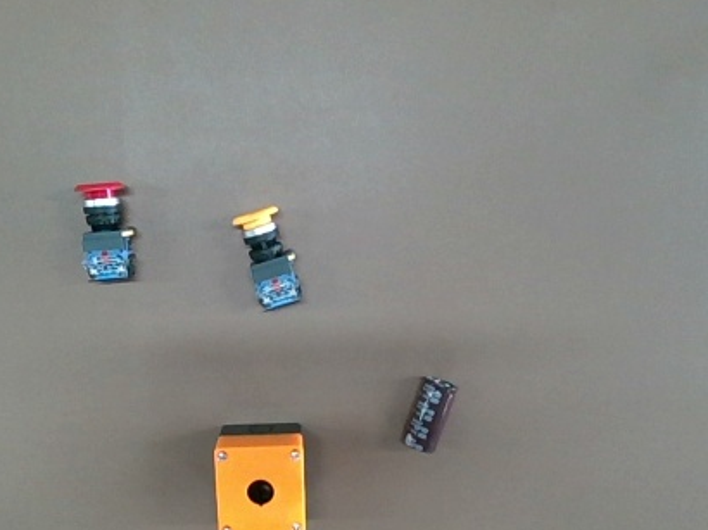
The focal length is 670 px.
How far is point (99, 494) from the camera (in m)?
0.609
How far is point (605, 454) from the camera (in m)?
0.613
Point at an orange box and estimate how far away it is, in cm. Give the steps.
Location: (258, 458)
Edges: (217, 482), (303, 479)
Apparent size = √((303 − 217)² + (482 − 479)²) = 86 px
True size ≈ 7.0 cm
Distance from the camera = focal length × true size ÷ apparent size = 670 × 7.0 ÷ 86 = 54.5 cm
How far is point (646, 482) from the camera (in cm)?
61.9
